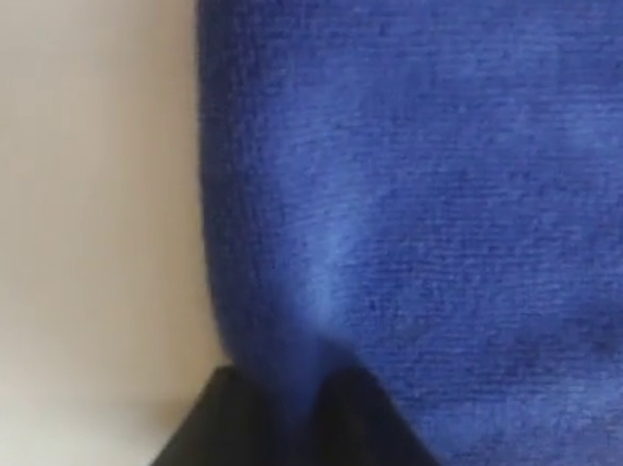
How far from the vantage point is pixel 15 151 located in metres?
0.111

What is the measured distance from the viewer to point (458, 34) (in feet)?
0.361

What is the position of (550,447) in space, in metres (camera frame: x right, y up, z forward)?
(0.038, -0.034, 0.127)

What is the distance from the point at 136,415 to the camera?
12.2 centimetres

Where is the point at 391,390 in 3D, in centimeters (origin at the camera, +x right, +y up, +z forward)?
(1.2, -2.4, 12.0)

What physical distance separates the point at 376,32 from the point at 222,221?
1.32 inches

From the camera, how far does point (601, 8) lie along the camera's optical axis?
0.114m

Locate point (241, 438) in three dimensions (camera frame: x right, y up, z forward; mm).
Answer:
(-8, -25, 95)

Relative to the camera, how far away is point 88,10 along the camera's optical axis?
0.108 metres

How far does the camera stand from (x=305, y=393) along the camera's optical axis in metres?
0.114

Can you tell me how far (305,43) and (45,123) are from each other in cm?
3.9

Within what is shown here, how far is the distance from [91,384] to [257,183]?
0.139 feet

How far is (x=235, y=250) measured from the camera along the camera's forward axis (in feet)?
0.357

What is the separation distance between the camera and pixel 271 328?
11.0 cm

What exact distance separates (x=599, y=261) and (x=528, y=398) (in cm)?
2.4

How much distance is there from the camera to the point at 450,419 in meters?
0.121

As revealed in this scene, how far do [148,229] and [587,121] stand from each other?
6.6cm

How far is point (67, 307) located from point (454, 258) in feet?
0.191
